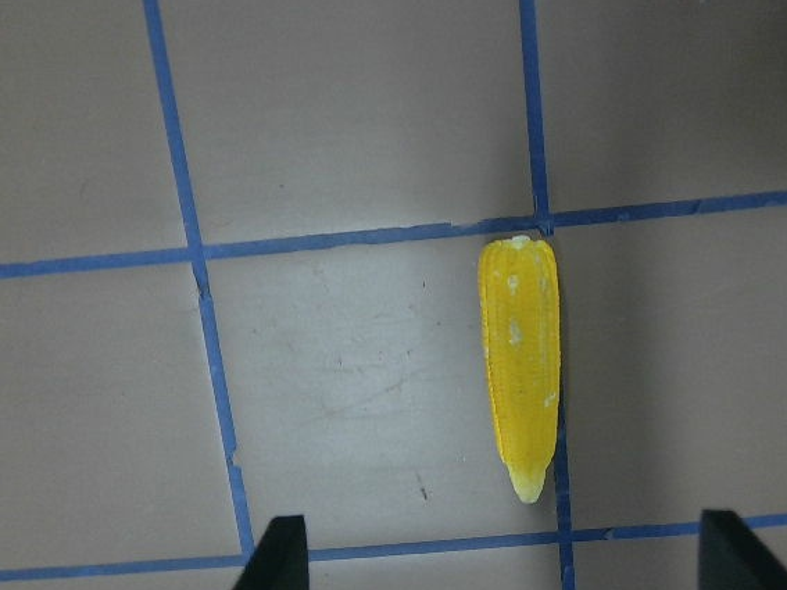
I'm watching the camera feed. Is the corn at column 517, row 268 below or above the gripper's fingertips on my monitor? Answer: Above
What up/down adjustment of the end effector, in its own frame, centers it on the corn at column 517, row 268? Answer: 2.0 inches up
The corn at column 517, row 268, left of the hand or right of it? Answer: Right
